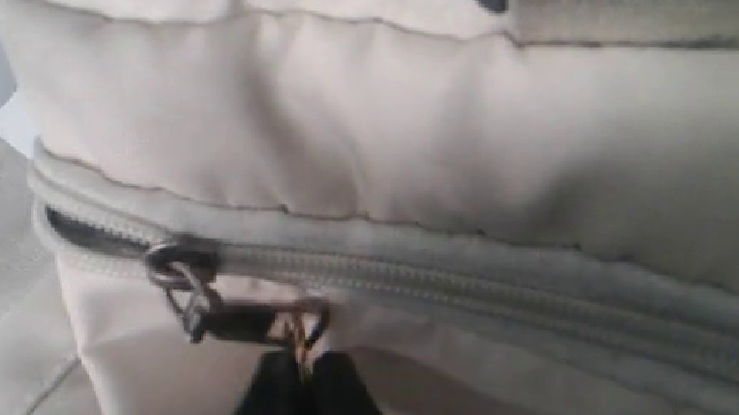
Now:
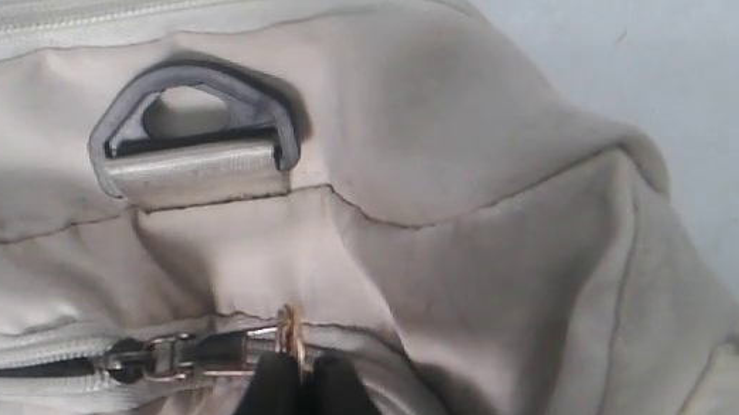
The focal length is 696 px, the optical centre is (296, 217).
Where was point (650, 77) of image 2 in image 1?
out of view
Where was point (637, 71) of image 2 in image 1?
out of view
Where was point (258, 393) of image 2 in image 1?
on the gripper
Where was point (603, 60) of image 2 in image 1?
out of view
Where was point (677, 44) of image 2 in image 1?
out of view
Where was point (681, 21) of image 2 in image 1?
out of view
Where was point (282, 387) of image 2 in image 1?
on the gripper
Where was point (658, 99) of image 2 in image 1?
out of view
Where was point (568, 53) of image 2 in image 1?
out of view
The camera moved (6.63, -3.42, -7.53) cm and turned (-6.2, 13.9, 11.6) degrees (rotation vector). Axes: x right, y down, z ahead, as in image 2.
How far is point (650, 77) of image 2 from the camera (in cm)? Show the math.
In image 1: out of view, so can't triangulate
Depth by eye ≈ 25.1 cm
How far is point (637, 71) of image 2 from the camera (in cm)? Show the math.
In image 1: out of view, so can't triangulate
Depth by eye ≈ 25.4 cm
